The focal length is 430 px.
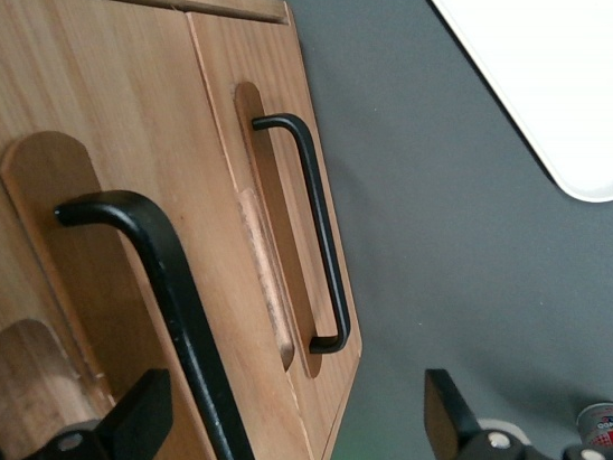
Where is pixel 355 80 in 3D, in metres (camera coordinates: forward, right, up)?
(0.363, 0.041, 0.127)

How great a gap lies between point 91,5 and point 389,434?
507mm

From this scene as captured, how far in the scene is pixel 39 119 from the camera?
133mm

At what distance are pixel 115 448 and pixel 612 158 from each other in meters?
0.37

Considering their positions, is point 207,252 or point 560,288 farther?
point 560,288

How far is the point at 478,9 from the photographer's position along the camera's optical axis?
313mm

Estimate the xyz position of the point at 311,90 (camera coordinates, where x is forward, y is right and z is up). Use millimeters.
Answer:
(379, 5, 123)

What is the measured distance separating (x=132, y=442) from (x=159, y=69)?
0.485 ft

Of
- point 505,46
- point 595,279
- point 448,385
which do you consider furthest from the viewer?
point 595,279

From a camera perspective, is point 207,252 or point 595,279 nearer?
point 207,252

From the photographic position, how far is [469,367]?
435mm

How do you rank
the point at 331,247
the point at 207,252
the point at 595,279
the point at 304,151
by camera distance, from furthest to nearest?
1. the point at 595,279
2. the point at 331,247
3. the point at 304,151
4. the point at 207,252

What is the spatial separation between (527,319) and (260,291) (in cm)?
27.7

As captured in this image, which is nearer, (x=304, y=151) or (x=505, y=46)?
(x=304, y=151)

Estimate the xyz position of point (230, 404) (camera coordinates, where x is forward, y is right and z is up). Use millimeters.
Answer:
(153, -27, -62)

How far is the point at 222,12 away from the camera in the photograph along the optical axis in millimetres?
255

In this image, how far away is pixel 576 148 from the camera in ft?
1.07

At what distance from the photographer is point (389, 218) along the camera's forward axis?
0.40m

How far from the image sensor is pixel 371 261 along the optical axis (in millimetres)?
424

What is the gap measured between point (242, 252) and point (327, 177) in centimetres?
18.1

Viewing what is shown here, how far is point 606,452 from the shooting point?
0.09 m

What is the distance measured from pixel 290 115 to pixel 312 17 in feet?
0.46

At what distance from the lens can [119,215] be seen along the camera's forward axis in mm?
124
